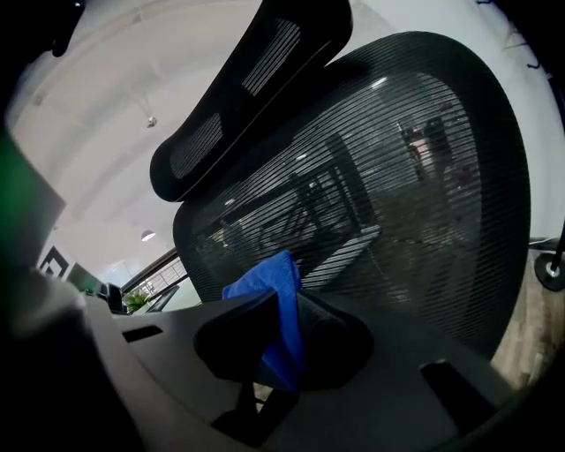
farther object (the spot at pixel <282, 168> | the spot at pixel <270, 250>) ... the spot at pixel <270, 250>
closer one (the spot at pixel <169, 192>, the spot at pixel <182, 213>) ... the spot at pixel <169, 192>
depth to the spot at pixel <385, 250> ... 10 centimetres
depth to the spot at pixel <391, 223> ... 9 centimetres
